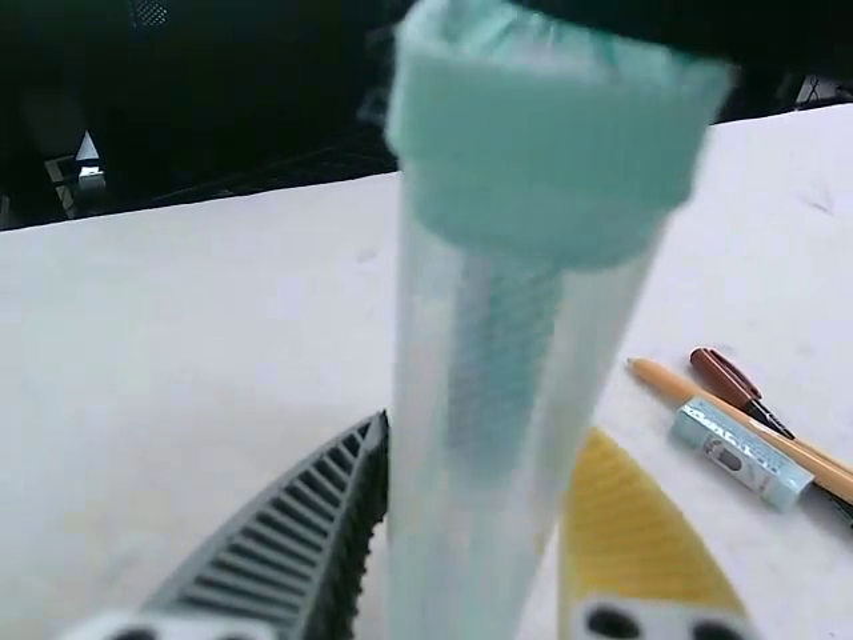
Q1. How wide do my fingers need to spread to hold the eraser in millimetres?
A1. Roughly 22 millimetres

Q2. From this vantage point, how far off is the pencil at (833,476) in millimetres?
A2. Roughly 270 millimetres

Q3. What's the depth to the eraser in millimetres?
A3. Roughly 293 millimetres

